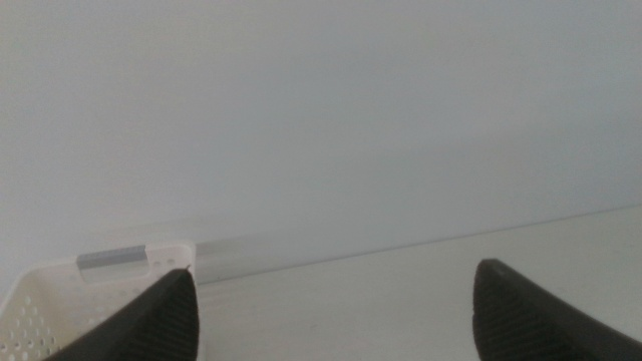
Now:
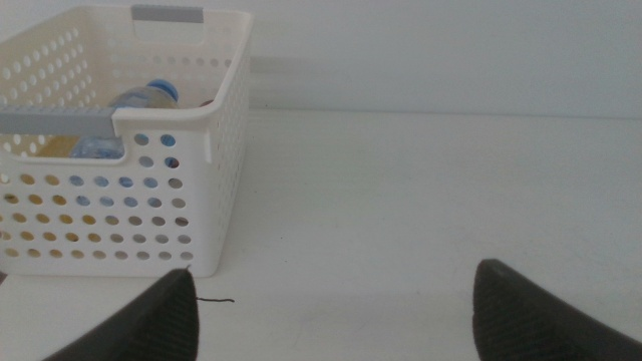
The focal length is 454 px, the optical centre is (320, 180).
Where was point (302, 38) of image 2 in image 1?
[241, 218]
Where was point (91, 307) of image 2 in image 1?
out of view
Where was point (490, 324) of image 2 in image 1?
on the gripper
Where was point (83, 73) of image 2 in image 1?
[42, 328]
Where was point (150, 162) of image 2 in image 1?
out of view
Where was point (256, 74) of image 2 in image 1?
[203, 253]
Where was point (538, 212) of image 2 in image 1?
out of view
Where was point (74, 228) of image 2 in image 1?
out of view
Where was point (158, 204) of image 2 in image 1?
out of view
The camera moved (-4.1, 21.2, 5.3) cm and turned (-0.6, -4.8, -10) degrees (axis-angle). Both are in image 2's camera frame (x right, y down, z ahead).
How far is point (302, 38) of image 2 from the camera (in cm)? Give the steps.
In image 1: (241, 218)
Lens distortion: small
Corrected for the turn = (241, 218) rotated by (0.6, 4.8, 10) degrees = (275, 202)
Shift in y = 202 - 38 = 164 px
Pixels from centre = 202 - 180 = 22 px
Depth = (focal length * move down - pixels from centre * move ahead) / shift = (454 * 21.2 - 22 * 5.3) / 164 = (9624.8 - 116.6) / 164 = 9508.2 / 164 = 58.0 cm
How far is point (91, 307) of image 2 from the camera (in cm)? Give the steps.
In image 1: out of view, so can't triangulate
Depth by eye ~ 31.8 cm
